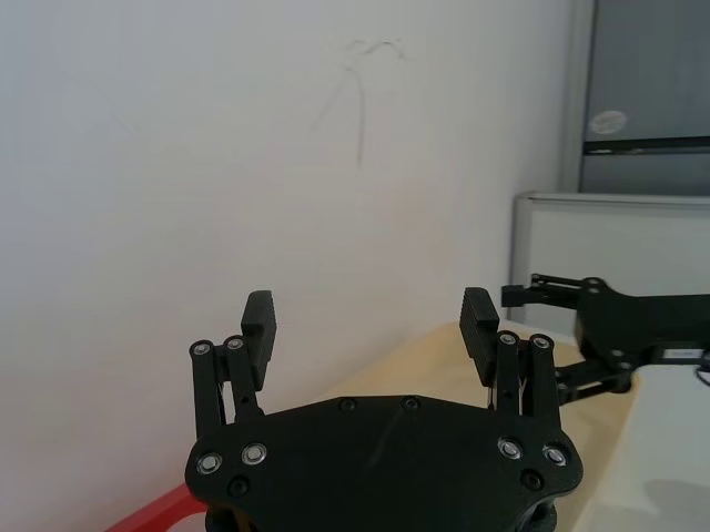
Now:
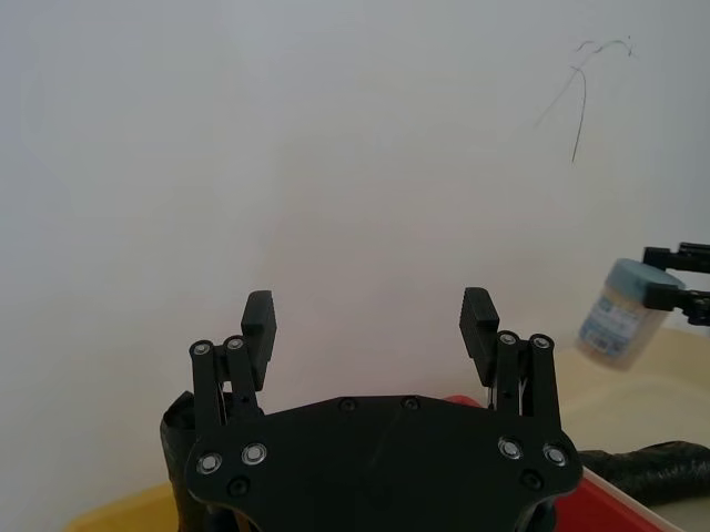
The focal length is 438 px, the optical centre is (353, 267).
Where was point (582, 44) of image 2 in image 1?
[352, 44]
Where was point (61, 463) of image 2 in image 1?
out of view
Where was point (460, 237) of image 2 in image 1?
[242, 258]
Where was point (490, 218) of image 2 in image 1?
[275, 233]
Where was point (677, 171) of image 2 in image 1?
[459, 172]
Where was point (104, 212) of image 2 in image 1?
out of view
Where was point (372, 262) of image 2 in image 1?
[122, 302]
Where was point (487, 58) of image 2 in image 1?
[242, 51]
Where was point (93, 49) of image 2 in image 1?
out of view
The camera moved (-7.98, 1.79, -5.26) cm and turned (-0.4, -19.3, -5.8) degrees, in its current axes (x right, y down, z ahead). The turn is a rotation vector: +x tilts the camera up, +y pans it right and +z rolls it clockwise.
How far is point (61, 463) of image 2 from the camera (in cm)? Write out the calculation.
In image 1: out of view, so can't triangulate
Depth by eye ≈ 32.9 cm
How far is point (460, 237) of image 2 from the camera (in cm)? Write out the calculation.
In image 1: (242, 258)
Lens distortion: small
With the camera's turn undone = (242, 258) rotated by (0.4, 19.3, 5.8) degrees = (393, 252)
Shift in x = 393 - 460 = -67 px
Pixels from centre = 393 - 353 = 40 px
Depth = (focal length * move right - pixels from centre * move ahead) / shift = (438 * (-7.98) - 40 * (-5.26)) / (-67) = (-3495.24 - (-210.4)) / (-67) = -3284.84 / (-67) = 49.0 cm
